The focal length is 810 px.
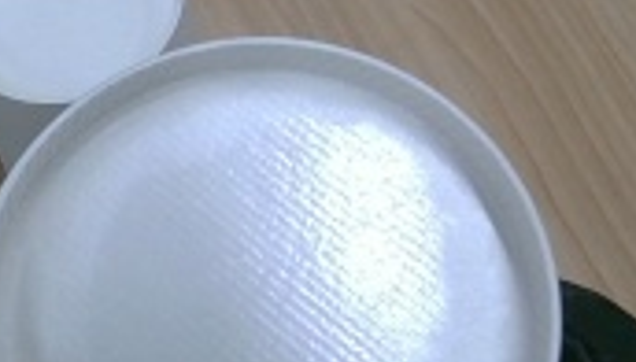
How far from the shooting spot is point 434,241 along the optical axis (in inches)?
3.28

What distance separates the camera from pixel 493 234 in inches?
3.32

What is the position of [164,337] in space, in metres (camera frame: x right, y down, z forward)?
(-0.015, 0.015, 0.076)

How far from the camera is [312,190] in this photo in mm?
83

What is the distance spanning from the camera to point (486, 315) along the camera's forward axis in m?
0.081

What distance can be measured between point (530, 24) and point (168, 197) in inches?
12.10

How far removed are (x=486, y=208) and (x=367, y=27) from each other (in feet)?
0.921

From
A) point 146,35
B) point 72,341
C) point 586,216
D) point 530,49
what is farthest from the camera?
point 530,49

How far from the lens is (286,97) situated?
0.282 feet

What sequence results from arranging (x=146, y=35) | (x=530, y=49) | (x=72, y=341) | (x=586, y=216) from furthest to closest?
(x=530, y=49), (x=586, y=216), (x=146, y=35), (x=72, y=341)

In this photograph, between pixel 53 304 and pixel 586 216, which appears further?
pixel 586 216

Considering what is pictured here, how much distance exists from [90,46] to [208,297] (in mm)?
113

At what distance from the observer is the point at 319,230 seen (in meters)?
0.082

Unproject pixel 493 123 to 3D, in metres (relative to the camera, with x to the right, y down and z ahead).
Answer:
(0.068, -0.022, 0.341)

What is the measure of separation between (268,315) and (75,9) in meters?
0.124

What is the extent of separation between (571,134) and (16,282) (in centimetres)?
29.7

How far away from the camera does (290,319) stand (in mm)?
78

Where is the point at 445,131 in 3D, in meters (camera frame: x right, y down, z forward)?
(0.013, -0.005, 0.086)

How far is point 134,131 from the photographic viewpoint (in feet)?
0.270

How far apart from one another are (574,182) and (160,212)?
276 mm

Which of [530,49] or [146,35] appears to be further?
[530,49]

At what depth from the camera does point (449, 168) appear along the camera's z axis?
86 mm

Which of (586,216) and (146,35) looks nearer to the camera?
(146,35)
